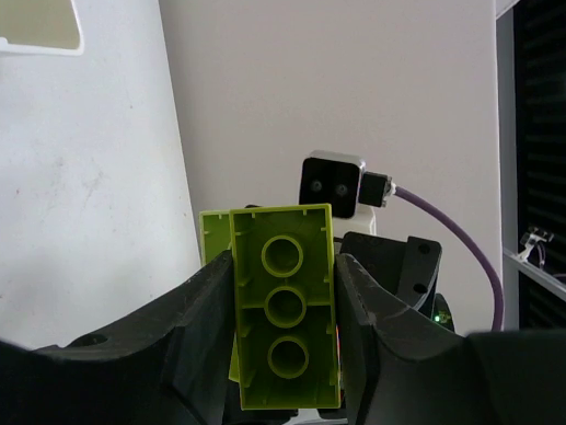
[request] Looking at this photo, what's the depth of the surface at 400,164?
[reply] Around 0.741 m
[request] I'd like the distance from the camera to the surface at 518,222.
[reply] Around 3.864 m
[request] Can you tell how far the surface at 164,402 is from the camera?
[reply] Around 0.069 m
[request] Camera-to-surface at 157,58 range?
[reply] Around 0.630 m
